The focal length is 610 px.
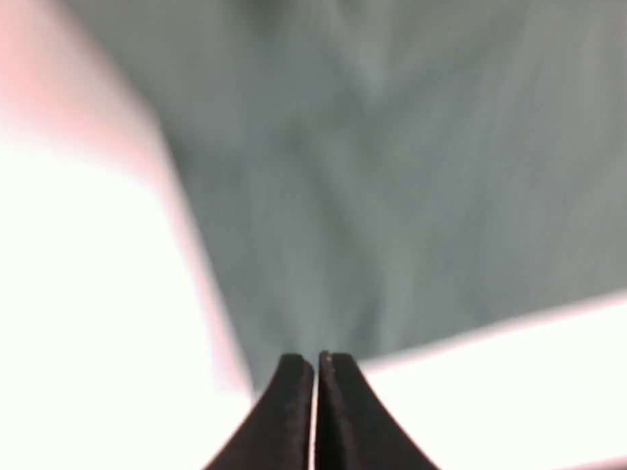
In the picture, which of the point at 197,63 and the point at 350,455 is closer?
the point at 350,455

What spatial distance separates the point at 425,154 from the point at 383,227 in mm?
27

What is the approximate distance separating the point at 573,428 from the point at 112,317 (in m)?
0.164

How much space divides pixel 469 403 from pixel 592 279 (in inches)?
2.32

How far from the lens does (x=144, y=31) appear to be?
0.603ft

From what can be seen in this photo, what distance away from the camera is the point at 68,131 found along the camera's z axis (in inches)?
7.44

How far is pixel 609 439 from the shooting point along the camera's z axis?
0.714ft

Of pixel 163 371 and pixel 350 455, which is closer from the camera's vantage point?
pixel 350 455

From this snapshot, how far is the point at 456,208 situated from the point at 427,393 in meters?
0.065

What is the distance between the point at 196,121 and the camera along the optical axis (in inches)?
7.48

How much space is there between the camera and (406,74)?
18.9cm

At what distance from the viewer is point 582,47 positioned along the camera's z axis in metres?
0.188

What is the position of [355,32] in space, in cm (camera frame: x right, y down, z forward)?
(1.2, -6.1, 18.5)

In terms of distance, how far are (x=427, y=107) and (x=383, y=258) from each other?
0.164 ft

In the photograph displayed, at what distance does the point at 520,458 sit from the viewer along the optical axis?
0.718 ft

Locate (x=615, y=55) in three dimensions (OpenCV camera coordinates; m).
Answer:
(0.092, -0.055, 0.189)

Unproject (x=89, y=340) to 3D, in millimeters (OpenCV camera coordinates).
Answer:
(-75, 36, 204)

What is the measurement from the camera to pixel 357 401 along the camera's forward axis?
0.311 ft

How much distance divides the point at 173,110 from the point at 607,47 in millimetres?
133

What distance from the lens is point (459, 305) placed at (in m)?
0.206
